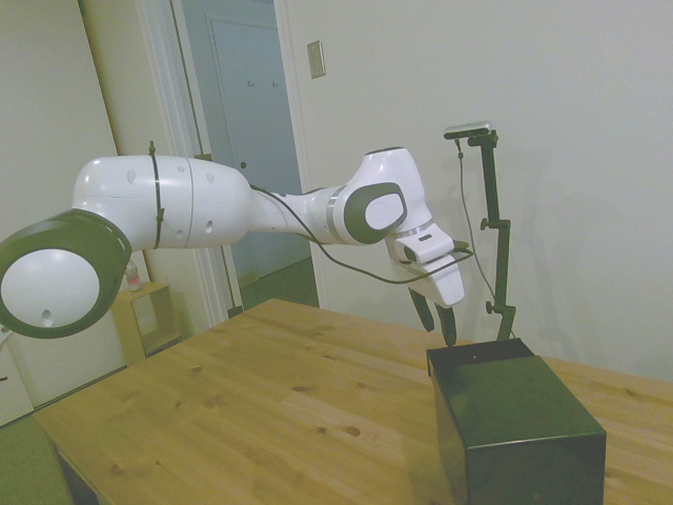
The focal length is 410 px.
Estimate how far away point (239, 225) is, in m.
0.49
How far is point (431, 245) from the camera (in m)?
0.62
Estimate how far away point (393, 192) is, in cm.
60.2
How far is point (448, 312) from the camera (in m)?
0.68
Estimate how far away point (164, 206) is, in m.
0.44
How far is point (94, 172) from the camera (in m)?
0.42
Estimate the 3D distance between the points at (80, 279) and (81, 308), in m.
0.03
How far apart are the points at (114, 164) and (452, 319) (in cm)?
53.3
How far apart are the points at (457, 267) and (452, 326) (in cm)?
12.1
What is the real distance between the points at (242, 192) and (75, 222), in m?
0.17
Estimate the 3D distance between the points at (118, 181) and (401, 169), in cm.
38.5
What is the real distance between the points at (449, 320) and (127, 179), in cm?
51.2
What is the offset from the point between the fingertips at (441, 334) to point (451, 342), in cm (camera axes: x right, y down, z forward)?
0.6, 0.5, -4.7
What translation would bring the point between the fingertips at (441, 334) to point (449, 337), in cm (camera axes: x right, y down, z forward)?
0.1, -0.5, -5.3
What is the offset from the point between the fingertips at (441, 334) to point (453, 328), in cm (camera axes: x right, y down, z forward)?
0.7, -2.0, -5.6
